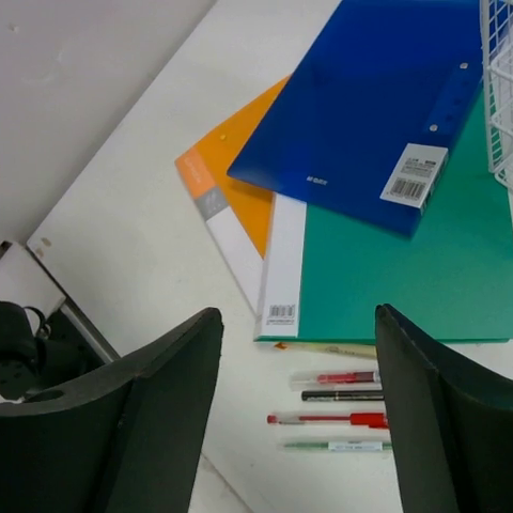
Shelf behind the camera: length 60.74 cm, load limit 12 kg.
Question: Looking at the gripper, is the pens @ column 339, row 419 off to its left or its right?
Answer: Right.

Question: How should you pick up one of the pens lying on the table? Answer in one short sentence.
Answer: Close the jaws gently across the middle of its barrel and lift it straight up.

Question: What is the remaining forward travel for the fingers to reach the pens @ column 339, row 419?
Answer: 51 mm.

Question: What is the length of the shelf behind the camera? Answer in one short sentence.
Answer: The shelf behind the camera is 60.74 cm long.

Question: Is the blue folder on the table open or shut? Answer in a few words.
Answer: It's shut.

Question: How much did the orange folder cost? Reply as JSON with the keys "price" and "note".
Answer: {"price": null, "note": "The photo can't show what the folder cost."}

